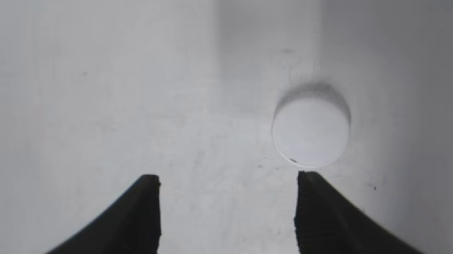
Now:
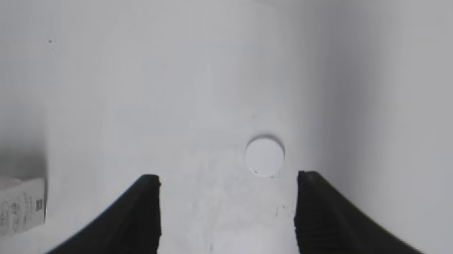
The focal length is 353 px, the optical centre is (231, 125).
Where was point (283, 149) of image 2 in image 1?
[346, 118]
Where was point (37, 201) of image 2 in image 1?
out of view
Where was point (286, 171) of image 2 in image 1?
[352, 158]
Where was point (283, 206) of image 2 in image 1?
hidden
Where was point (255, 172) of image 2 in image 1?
[293, 159]
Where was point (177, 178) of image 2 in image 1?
[162, 166]
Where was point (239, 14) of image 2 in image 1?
out of view
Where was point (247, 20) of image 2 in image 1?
out of view
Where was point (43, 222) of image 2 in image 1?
out of view
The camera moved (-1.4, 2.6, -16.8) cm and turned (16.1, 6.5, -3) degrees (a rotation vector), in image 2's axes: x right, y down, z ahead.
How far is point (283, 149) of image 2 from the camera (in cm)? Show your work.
In image 1: (346, 118)
Lens distortion: small
Without the rotation = (346, 118) rotated by (-16.1, -6.5, 3) degrees = (304, 223)
Shift in y = 223 - 149 = 74 px
Pixels from centre = 223 - 125 = 98 px
Depth = (focal length * move down - pixels from centre * move ahead) / shift = (353 * 2.6 - 98 * (-16.8)) / 74 = (917.8 - (-1646.4)) / 74 = 2564.2 / 74 = 34.7 cm
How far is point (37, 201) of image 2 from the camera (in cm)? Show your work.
In image 1: out of view, so can't triangulate
Estimated depth: about 37.3 cm
